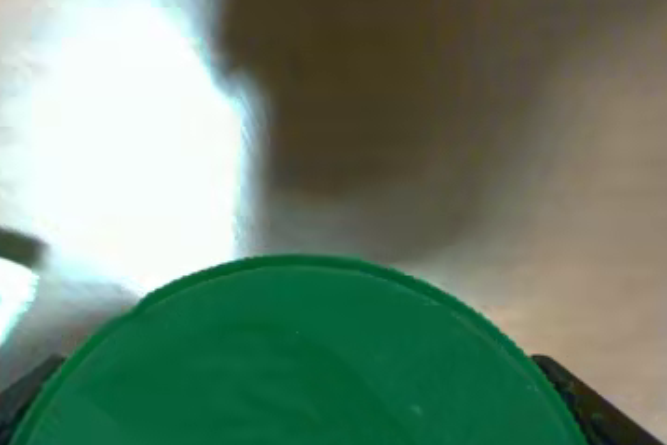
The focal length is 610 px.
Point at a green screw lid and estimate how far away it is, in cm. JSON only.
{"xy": [302, 397], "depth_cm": 6.6}
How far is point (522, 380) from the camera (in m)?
0.068
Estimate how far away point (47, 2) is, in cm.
12.1
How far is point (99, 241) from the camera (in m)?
0.153
